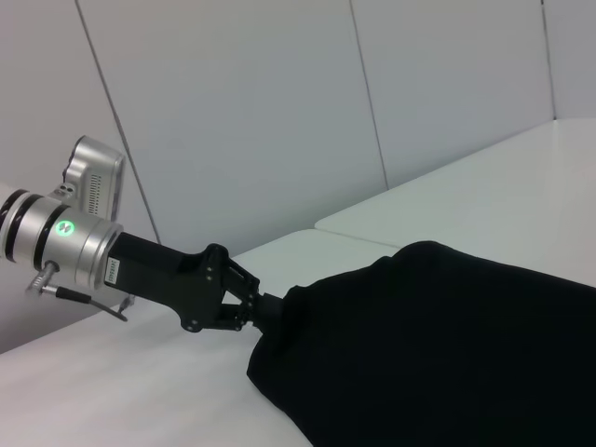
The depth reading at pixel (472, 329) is 0.46 m.
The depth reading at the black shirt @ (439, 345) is 0.45 m.
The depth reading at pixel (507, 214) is 0.69 m.
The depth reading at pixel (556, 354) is 0.40 m.
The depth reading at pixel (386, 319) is 0.51 m.
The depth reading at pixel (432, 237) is 0.69 m.
